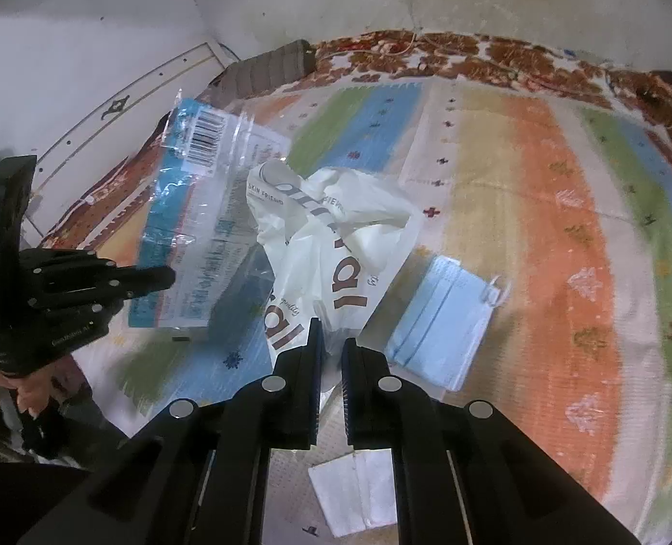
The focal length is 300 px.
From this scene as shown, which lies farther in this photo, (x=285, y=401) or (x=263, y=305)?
(x=263, y=305)

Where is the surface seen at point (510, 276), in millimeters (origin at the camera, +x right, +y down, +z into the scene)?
(175, 6, 260)

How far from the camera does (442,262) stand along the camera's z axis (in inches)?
7.18

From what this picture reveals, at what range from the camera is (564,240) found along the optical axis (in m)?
0.263

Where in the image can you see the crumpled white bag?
[327, 250]

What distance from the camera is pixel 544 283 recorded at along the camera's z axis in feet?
0.801

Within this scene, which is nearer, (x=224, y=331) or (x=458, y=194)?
(x=224, y=331)

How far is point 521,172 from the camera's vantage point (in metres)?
0.341

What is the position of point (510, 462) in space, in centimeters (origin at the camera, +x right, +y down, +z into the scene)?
(3.9, 4.4, 4.8)

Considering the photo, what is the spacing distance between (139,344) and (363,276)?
13.49 inches

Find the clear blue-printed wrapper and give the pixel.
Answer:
[197,220]

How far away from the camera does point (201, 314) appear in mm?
233

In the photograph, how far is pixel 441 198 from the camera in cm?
34.5

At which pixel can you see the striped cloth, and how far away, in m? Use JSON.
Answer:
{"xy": [548, 220], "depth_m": 0.284}

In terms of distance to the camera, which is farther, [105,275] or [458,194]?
[458,194]

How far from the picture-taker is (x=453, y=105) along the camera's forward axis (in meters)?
0.492

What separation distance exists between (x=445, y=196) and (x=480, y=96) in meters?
0.376

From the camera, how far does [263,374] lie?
25.6 cm

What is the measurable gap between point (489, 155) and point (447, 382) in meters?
0.347

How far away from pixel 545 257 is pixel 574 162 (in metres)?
0.231
